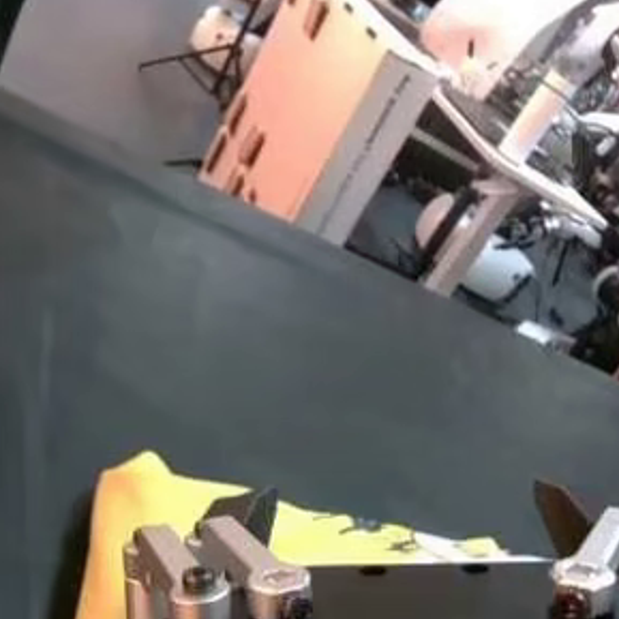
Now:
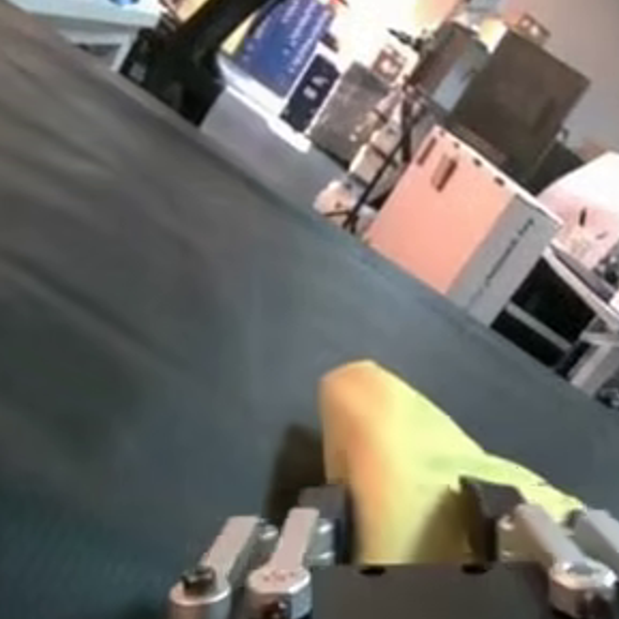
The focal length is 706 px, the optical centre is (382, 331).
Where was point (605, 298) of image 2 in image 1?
[494, 142]
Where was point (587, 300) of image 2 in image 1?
[477, 147]
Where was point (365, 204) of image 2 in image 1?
[248, 32]
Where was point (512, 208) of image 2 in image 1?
[386, 67]
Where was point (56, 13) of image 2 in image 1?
out of view
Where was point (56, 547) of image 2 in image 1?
out of view
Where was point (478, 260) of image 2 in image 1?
[355, 123]
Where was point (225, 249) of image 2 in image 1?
[13, 275]
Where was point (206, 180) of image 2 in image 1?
out of view
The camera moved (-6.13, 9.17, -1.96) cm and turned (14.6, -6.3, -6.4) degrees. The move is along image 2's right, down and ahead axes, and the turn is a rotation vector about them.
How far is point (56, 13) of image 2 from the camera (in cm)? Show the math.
In image 1: out of view, so can't triangulate
Estimated depth ≈ 71.0 cm
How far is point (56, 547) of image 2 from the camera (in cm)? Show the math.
In image 1: out of view, so can't triangulate
Estimated depth ≈ 16.5 cm
